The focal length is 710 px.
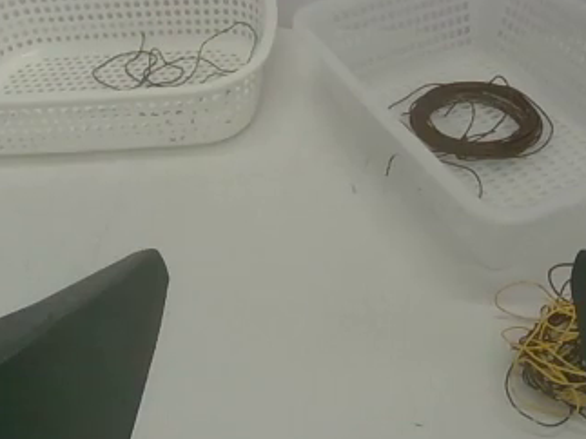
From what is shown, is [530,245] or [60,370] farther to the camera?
[530,245]

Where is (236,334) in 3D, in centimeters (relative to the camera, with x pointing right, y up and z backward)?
(-4.1, -8.7, -55.2)

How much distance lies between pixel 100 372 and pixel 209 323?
45.0cm

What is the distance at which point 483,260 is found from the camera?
0.560 m

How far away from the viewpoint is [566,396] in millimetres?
473

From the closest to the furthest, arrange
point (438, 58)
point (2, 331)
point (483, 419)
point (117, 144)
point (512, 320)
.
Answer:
point (2, 331) < point (483, 419) < point (512, 320) < point (117, 144) < point (438, 58)

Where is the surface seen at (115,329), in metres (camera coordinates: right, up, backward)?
(-0.029, -0.018, -0.122)

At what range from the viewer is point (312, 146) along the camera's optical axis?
2.306 feet

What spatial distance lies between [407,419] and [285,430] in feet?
0.272

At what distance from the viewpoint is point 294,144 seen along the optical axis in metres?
0.708

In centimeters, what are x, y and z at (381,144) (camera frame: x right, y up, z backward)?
(8.3, 7.0, -65.1)

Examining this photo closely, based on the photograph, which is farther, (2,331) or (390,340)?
(390,340)

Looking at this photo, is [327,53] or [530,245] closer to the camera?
[530,245]

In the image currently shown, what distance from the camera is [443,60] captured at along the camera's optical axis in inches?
30.69

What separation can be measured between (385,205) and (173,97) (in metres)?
0.216

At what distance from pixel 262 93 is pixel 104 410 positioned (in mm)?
677

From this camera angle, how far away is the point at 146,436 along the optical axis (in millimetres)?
500

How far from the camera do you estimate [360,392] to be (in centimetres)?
50.4

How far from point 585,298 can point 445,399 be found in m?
0.381

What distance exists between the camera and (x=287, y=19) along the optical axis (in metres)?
0.867

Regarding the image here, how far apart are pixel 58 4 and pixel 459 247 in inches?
21.77

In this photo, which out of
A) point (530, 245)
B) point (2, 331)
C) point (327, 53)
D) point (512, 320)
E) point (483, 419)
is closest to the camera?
point (2, 331)

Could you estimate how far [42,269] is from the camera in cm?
61.9
